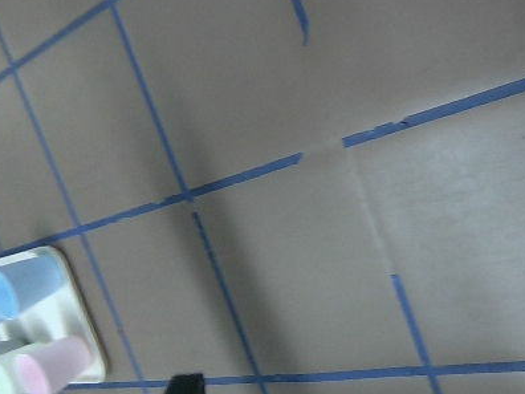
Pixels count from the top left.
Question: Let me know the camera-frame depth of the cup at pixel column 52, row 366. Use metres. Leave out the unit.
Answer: 0.868

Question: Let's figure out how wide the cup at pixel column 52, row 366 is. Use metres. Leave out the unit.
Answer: 0.065

